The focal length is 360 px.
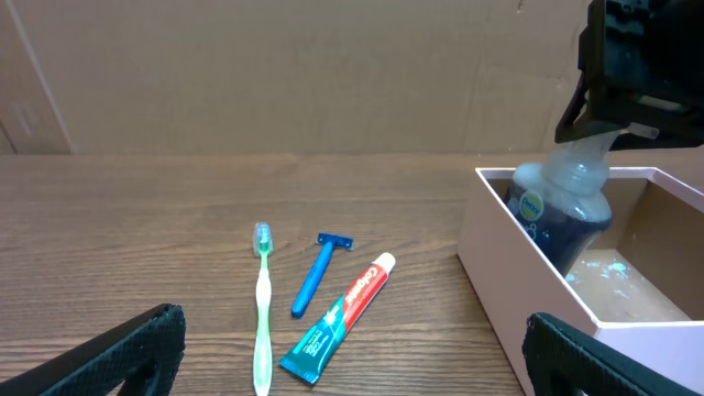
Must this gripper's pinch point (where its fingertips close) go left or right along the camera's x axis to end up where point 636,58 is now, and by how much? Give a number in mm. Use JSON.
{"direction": "right", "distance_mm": 144}

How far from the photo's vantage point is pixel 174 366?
92mm

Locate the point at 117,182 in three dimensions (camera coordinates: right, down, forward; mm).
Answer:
(-340, -25, 511)

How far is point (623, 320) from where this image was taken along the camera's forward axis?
12.27 inches

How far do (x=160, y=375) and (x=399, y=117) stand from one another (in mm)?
546

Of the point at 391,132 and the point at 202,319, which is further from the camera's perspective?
the point at 391,132

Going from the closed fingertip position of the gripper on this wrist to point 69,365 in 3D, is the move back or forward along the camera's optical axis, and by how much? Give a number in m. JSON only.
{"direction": "back", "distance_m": 0.034}

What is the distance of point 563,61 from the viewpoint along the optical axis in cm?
55.3

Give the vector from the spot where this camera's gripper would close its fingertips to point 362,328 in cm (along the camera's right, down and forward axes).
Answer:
(0.9, 7.5, 20.7)

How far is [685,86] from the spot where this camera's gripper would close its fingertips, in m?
0.205

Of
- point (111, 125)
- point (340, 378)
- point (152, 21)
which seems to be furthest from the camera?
point (111, 125)

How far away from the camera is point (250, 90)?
1.793 ft

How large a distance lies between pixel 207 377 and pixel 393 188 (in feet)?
1.097

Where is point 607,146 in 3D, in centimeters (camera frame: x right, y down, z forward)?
(17.2, -3.6, 23.8)

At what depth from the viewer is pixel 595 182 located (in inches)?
9.73

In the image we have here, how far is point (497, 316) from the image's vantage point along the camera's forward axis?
0.950 ft

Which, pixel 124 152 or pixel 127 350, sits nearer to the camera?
pixel 127 350

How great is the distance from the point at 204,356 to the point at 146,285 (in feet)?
0.365

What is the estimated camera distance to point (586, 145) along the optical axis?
0.240 metres

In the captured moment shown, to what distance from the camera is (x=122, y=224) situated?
423 mm

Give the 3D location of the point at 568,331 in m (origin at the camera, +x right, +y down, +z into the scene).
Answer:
(0.048, 0.030, 0.079)

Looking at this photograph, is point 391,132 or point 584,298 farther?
point 391,132

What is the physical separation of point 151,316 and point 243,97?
0.519 meters

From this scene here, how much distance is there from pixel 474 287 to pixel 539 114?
0.396 m

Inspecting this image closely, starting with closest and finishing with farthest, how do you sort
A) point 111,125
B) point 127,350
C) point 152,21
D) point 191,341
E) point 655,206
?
point 127,350, point 191,341, point 655,206, point 152,21, point 111,125

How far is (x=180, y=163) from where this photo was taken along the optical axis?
0.570 m

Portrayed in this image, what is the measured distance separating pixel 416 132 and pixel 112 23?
0.469 metres
